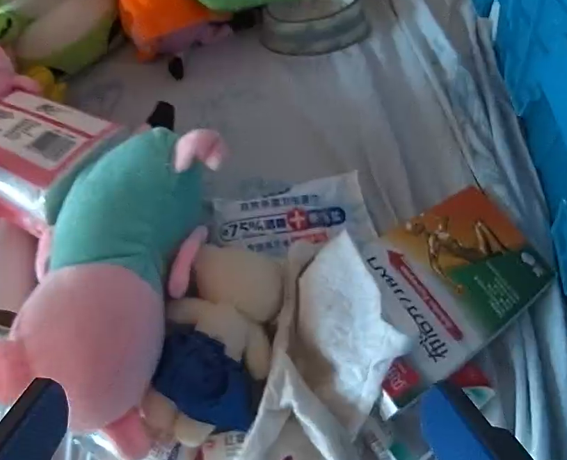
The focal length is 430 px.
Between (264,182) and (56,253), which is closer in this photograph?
(56,253)

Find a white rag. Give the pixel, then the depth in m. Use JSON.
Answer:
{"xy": [323, 360], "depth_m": 0.201}

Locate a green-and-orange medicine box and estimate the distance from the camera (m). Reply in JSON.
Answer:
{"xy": [459, 290], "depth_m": 0.217}

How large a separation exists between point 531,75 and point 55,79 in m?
0.396

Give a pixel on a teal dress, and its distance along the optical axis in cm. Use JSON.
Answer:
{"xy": [115, 256], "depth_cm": 19.3}

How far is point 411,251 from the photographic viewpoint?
232 mm

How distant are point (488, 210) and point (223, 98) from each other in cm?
23.1

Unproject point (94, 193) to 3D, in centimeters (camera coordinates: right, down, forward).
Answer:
(-9.7, -2.0, 20.6)

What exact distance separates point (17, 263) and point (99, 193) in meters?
0.102

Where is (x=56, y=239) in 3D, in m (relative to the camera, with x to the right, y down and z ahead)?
(-0.118, 0.004, 0.201)

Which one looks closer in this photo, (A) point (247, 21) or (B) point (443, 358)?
(B) point (443, 358)

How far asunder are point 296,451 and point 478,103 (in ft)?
0.939

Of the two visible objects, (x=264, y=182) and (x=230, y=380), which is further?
(x=264, y=182)

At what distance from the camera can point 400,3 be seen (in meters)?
0.412

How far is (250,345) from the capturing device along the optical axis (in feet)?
0.695

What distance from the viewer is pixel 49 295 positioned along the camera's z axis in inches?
7.00

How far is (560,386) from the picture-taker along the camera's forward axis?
19.9 cm

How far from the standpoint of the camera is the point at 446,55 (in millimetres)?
348

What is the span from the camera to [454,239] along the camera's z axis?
23.6cm

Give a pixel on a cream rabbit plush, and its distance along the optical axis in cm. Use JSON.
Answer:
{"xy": [236, 297], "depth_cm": 21.8}

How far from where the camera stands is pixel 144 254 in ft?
0.662
